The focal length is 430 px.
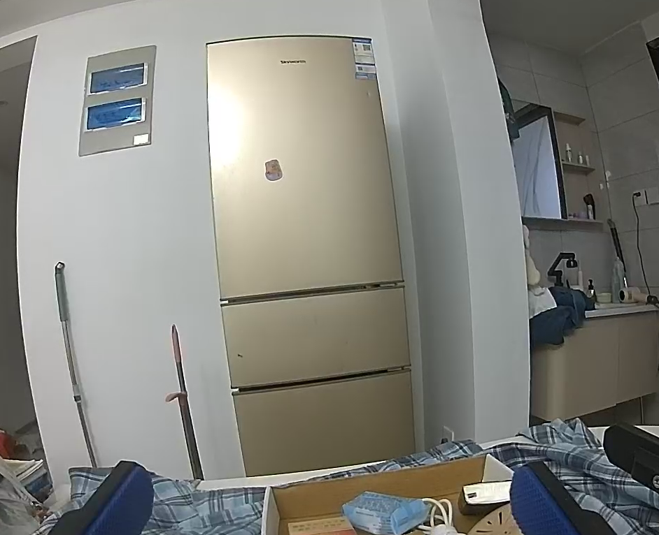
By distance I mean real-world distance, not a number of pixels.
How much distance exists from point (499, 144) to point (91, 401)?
1.853 metres

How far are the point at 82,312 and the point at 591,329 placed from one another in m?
1.992

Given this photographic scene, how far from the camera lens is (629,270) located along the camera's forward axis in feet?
6.130

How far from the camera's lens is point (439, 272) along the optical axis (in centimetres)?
158.2

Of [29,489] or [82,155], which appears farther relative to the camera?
[82,155]

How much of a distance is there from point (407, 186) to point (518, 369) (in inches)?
35.01

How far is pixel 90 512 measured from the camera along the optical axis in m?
0.075

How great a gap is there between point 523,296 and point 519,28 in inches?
61.44

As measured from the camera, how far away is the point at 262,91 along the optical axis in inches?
47.41

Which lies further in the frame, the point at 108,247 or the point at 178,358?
the point at 108,247

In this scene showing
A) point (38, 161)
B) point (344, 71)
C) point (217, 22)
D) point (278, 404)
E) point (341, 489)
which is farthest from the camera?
point (217, 22)

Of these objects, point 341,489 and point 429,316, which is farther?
point 429,316

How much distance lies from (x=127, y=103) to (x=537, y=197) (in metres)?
1.983

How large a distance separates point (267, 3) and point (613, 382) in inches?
89.43

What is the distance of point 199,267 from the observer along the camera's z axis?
1628 millimetres

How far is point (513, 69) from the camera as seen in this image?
1.949 m

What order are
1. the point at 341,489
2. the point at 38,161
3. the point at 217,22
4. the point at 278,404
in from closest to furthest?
the point at 341,489 → the point at 278,404 → the point at 38,161 → the point at 217,22

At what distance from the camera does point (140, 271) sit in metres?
1.586

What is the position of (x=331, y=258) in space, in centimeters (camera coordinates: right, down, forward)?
(0.5, -2.7, 120.5)

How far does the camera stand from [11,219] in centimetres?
308.6

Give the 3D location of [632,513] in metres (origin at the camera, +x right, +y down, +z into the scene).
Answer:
(0.285, 0.214, 0.276)

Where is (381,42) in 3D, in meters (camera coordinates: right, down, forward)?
(0.241, -1.096, 1.858)

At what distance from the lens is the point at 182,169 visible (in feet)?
5.392
